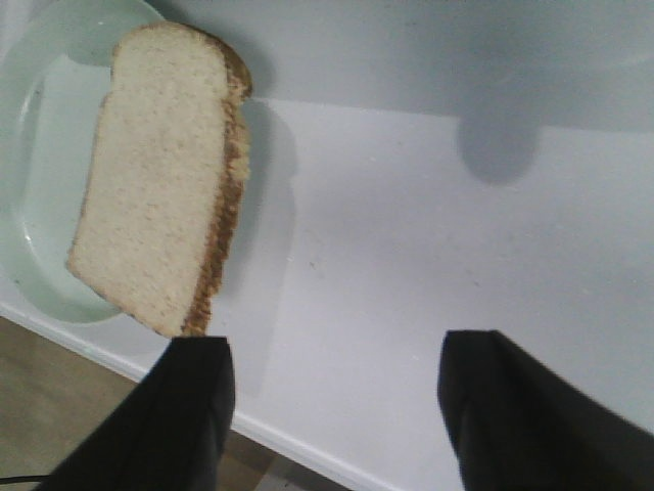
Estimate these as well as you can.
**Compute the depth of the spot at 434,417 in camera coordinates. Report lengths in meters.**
0.208 m

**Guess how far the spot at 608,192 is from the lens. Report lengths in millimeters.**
184 mm

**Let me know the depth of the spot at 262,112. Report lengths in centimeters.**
25.8 cm

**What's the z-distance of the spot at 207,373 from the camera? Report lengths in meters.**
0.093 m

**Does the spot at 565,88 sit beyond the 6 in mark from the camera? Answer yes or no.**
yes

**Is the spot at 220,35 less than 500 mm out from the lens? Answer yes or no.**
yes

